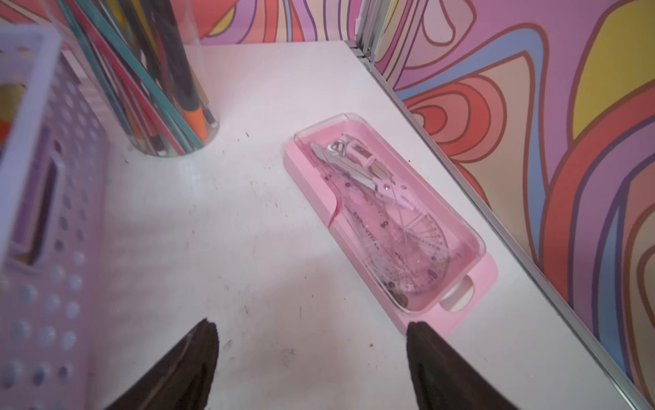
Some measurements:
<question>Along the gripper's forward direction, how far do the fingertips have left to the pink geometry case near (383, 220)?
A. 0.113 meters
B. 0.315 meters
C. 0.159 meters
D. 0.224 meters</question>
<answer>A.</answer>
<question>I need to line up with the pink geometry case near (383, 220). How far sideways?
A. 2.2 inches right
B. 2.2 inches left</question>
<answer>A.</answer>
